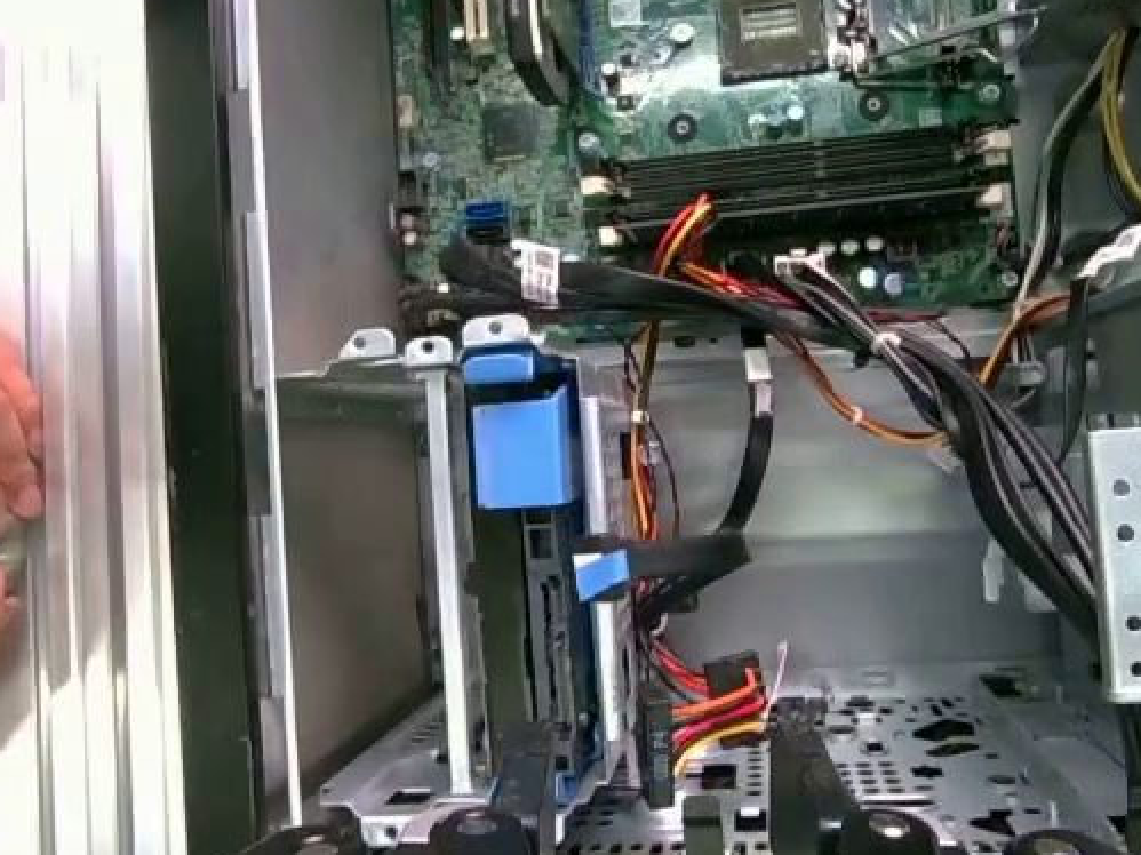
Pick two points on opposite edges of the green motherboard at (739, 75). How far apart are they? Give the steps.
Physical size ≈ 24.3 cm
Edge pixels: (396, 75), (1002, 75)
Apparent size = 1002 - 396 = 606 px
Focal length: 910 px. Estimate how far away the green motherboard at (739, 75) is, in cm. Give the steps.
Depth = focal length * physical size / apparent size = 910 * 24.3 / 606 = 36.5 cm
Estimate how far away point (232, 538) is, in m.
0.219
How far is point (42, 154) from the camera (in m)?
0.429
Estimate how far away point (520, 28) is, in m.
0.304
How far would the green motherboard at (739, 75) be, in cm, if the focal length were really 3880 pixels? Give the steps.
Depth = focal length * physical size / apparent size = 3880 * 24.3 / 606 = 155.6 cm
